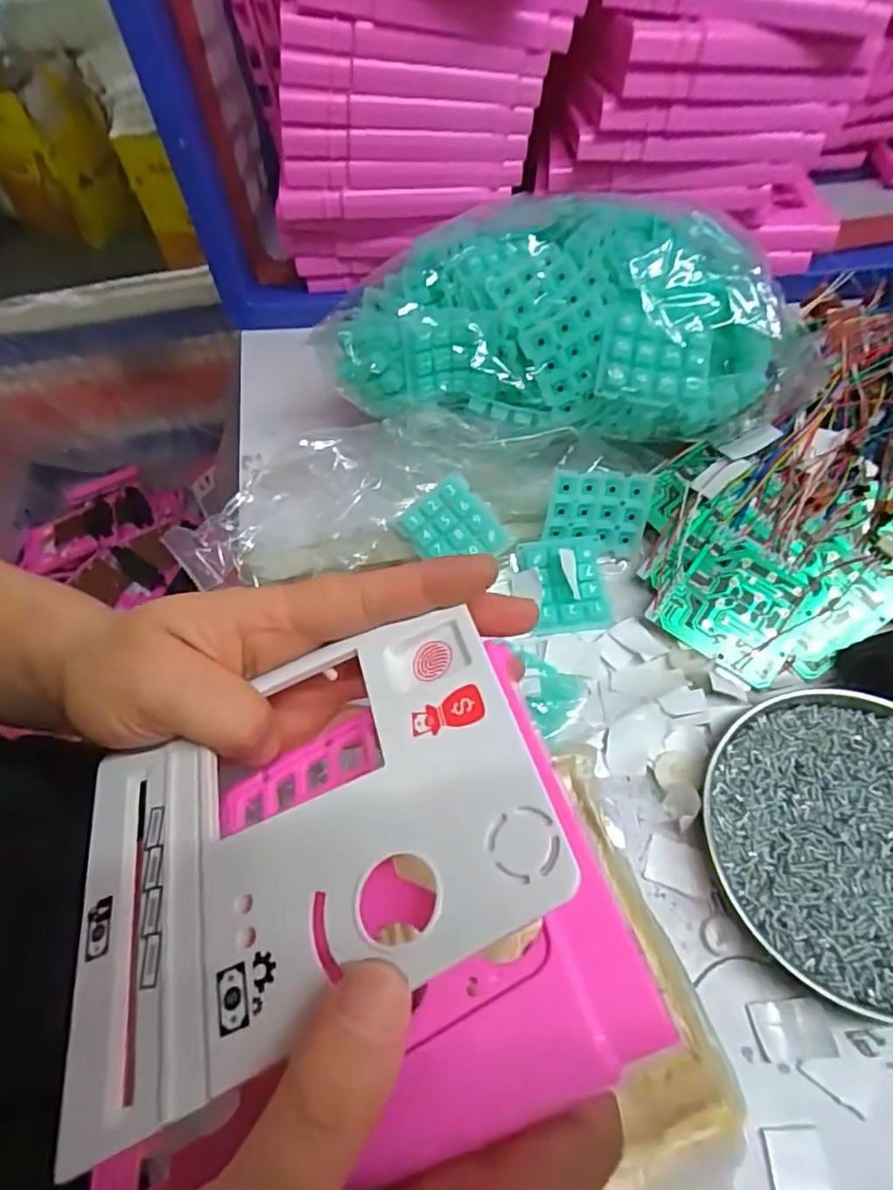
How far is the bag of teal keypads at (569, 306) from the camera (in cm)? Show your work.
Opposite edges: (325, 325), (822, 373)
Physical span: about 29.7 cm
Span in the image = sqrt((822 - 325)^2 + (373 - 325)^2) = 499 px
Focal length: about 630 px
Depth = focal length * physical span / span in the image = 630 * 29.7 / 499 = 37.5 cm
